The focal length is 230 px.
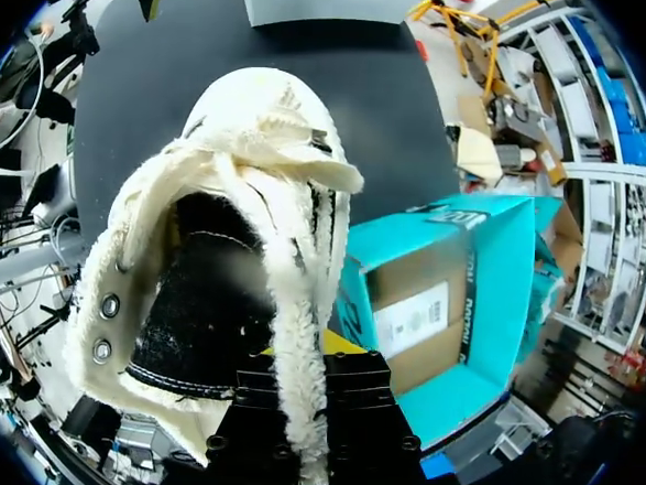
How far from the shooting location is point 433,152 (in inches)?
13.72

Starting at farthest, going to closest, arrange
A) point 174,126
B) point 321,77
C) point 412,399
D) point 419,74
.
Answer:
point 412,399 → point 419,74 → point 321,77 → point 174,126

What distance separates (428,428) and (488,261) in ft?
1.100

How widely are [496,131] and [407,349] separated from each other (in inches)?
58.17

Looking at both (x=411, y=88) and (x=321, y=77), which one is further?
(x=411, y=88)

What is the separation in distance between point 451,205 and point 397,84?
225mm

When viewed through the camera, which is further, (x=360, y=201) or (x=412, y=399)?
(x=412, y=399)

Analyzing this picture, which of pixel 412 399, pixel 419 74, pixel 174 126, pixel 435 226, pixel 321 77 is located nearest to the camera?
pixel 435 226

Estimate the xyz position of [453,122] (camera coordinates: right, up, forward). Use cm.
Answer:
(81.0, 73.4, 112.9)

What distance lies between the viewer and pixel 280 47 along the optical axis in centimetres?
26.7

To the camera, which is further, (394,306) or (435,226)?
(394,306)

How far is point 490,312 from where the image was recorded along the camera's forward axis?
1.120 feet

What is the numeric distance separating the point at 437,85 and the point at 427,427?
1.628m

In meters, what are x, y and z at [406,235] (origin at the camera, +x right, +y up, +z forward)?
(0.084, 0.007, 0.222)

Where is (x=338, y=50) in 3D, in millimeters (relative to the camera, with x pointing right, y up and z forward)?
(29, 317, 286)

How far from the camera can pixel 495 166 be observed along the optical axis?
98.7 centimetres

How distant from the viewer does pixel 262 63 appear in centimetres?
26.7

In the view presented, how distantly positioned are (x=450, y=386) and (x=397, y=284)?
0.300 meters

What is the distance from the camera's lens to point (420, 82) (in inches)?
12.76

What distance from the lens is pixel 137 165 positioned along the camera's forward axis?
9.91 inches

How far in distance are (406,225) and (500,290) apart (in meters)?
0.246

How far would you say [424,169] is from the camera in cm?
34.9

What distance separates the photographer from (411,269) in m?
0.367
